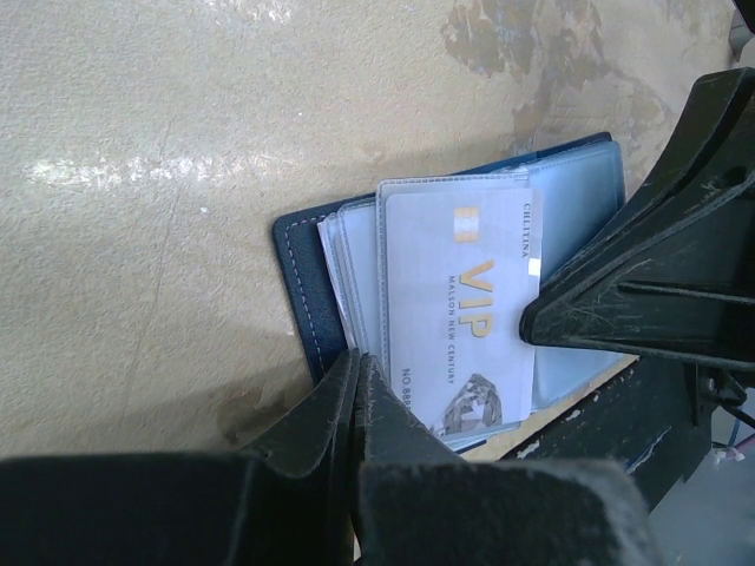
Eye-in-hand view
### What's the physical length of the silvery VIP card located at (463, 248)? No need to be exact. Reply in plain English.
The longest visible dimension of the silvery VIP card located at (463, 248) is 9 cm.

